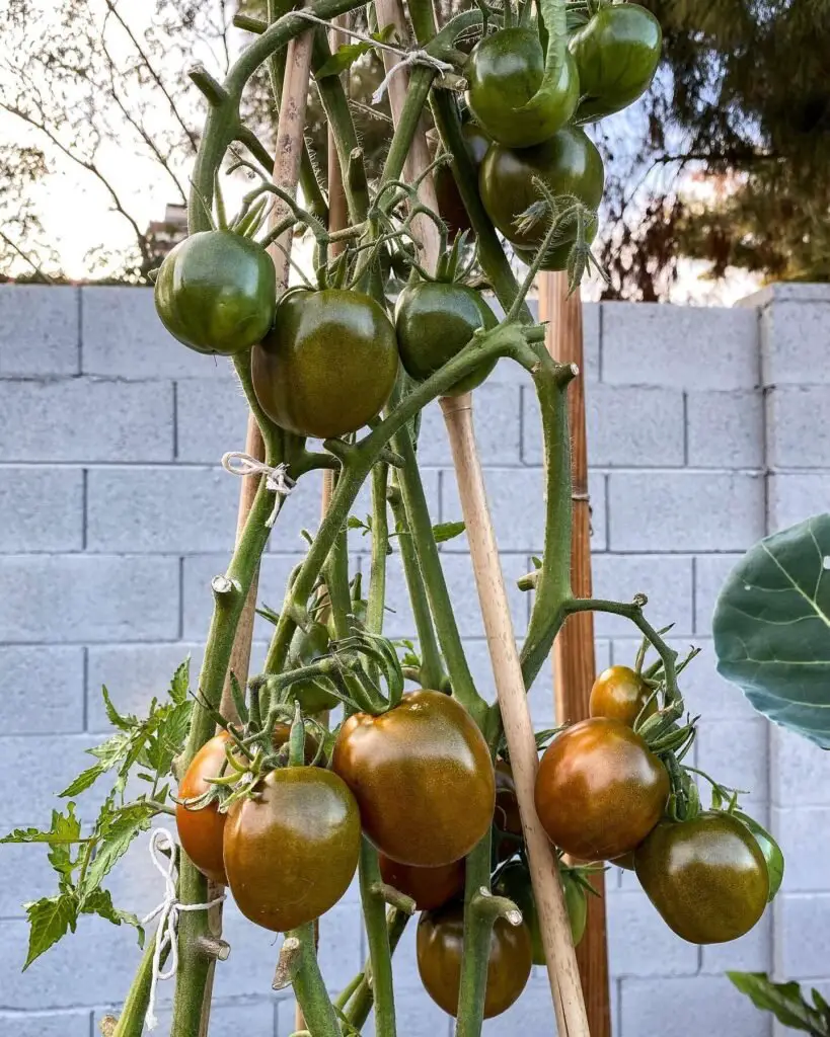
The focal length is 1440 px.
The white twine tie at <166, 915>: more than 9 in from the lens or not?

yes

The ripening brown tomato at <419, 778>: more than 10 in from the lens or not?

yes

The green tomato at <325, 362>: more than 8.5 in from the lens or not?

yes

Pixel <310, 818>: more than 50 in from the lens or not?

no

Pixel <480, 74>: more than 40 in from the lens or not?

no

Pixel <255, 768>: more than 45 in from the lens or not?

no

